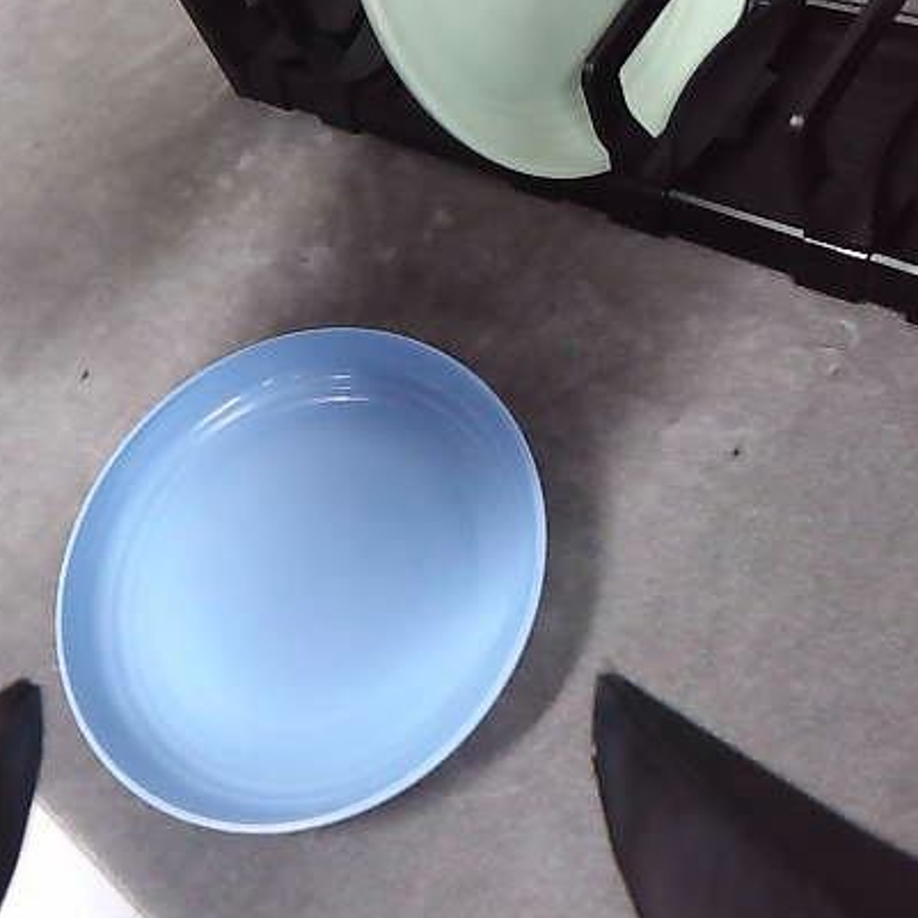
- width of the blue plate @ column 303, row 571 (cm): 19.5
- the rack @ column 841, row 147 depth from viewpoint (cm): 36.9
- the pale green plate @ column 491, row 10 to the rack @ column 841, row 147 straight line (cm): 13.5
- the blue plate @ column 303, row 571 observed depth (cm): 39.8
